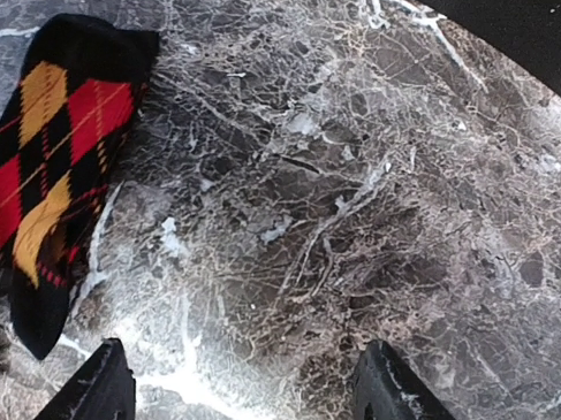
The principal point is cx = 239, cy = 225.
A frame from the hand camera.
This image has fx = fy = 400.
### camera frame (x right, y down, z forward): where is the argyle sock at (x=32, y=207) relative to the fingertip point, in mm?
(-99, -38, 89)

